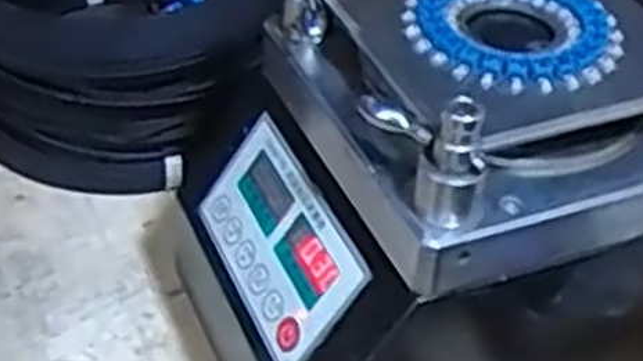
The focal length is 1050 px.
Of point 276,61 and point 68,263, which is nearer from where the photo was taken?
point 276,61

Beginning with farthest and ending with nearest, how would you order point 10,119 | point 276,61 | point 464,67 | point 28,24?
point 10,119
point 28,24
point 276,61
point 464,67

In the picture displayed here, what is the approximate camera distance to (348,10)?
634 mm

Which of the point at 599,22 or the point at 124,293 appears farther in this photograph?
the point at 124,293

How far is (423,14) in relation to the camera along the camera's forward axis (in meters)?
0.607

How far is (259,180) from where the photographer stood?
2.193ft

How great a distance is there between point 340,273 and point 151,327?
226 mm

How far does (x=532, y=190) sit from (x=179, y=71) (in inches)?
13.03

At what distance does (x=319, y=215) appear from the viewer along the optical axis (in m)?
0.612

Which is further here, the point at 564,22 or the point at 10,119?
the point at 10,119

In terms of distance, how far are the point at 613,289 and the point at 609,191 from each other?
6.84 inches

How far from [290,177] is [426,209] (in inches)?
5.31

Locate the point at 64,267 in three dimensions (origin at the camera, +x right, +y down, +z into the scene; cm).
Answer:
(-20.2, 6.9, 81.5)

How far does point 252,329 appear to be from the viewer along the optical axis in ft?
2.097

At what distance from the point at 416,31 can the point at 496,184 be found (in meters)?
0.102

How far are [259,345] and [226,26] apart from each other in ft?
0.883

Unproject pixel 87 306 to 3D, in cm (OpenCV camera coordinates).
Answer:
(-17.5, 9.5, 78.2)

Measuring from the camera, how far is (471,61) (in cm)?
56.9

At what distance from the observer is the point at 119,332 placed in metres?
0.764

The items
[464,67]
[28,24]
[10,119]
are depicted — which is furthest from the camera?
[10,119]

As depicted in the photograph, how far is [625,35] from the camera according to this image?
2.021ft

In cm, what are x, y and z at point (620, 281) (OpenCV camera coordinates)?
(19.4, 6.5, 71.6)

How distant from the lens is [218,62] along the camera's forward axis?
2.626 feet
